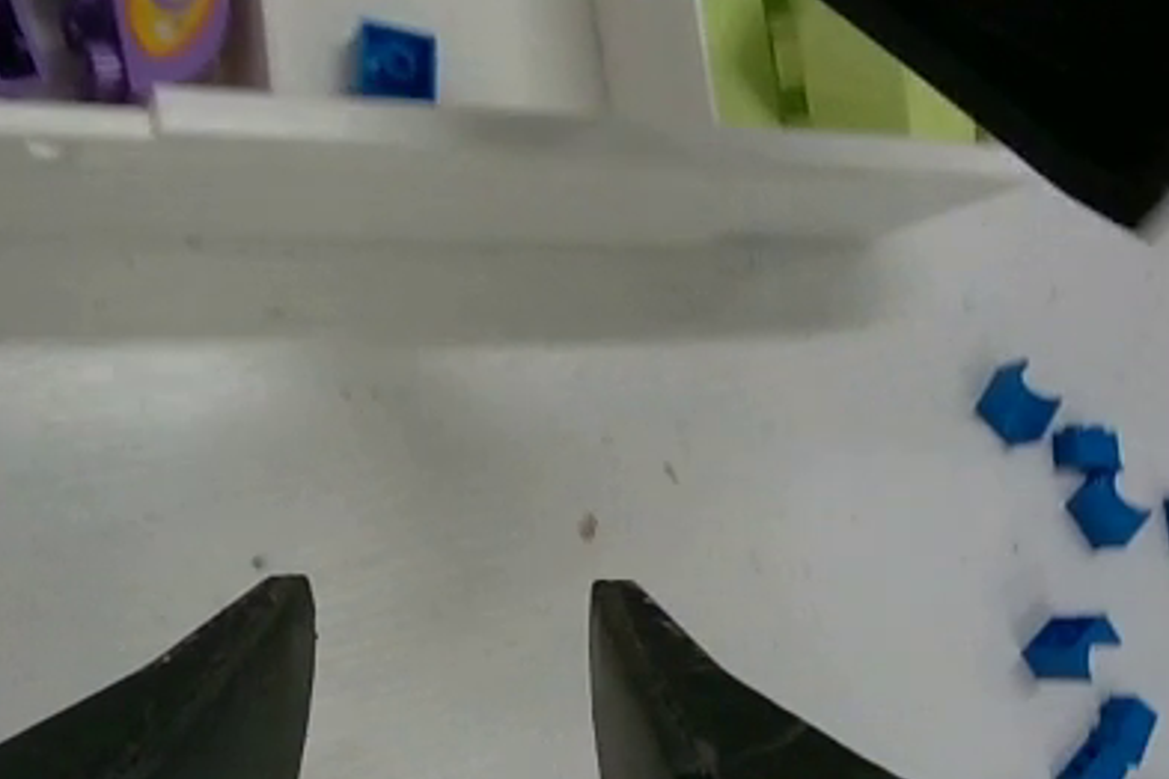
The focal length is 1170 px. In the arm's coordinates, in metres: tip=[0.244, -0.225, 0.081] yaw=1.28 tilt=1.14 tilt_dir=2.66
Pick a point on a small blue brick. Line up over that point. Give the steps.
Small blue brick: at (397, 60)
Going straight down, the gripper lands at: (319, 643)
Error right in the picture ≈ 0.009 m
Error up in the picture ≈ 0.114 m
Picture right, in the arm's axes = (cos(yaw), sin(yaw)) = (cos(1.28), sin(1.28)) = (0.287, 0.958)
Picture up, in the arm's axes = (-sin(yaw), cos(yaw)) = (-0.958, 0.287)
Move = error right × picture right + error up × picture up = 0.009 × (0.287, 0.958) + 0.114 × (-0.958, 0.287) = (-0.107, 0.041) m
Goal = tip + move = (0.244, -0.225) + (-0.107, 0.041) = (0.137, -0.184) m
Length of the move = √((-0.107)² + 0.041²) = 0.115 m
Lined up to begin with (within 0.02 m)? 0.115 ≥ 0.02, so no
